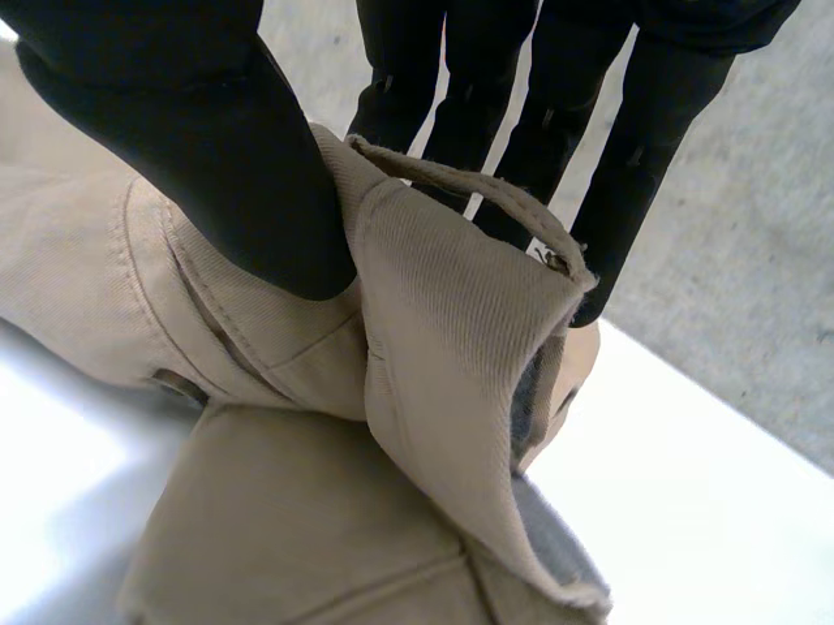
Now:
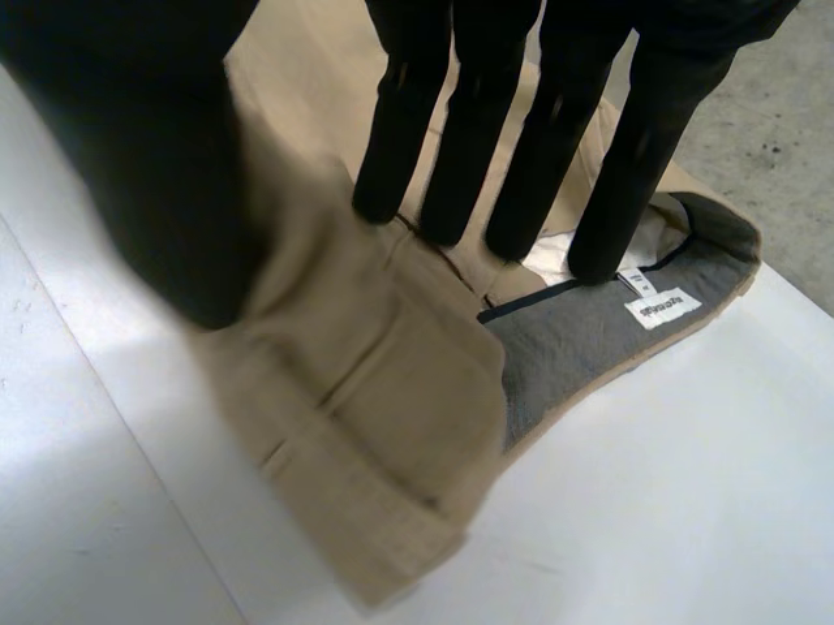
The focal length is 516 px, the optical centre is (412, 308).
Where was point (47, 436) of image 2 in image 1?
out of view
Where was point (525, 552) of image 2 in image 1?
out of view
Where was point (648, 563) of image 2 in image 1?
out of view
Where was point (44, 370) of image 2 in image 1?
out of view
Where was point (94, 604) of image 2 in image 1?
out of view
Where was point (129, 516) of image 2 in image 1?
out of view
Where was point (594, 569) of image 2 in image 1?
out of view
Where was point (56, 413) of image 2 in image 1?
out of view
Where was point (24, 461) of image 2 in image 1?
out of view
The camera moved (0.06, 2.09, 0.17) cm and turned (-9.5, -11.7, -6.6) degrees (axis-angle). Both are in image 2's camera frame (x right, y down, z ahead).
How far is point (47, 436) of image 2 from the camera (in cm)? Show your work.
Match in image 1: out of view, so can't triangulate
Estimated depth ≈ 17.3 cm
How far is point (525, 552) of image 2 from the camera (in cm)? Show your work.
Match in image 1: out of view, so can't triangulate
Estimated depth ≈ 21.1 cm
